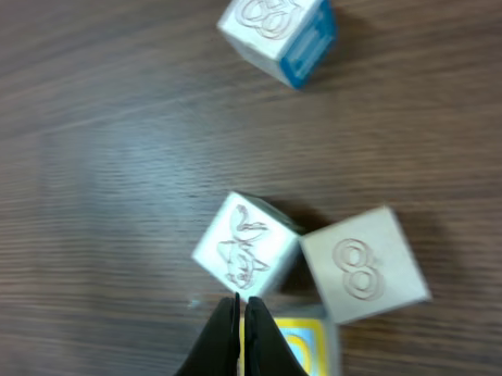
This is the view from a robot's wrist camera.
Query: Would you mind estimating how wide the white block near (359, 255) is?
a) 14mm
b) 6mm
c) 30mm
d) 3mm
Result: c)
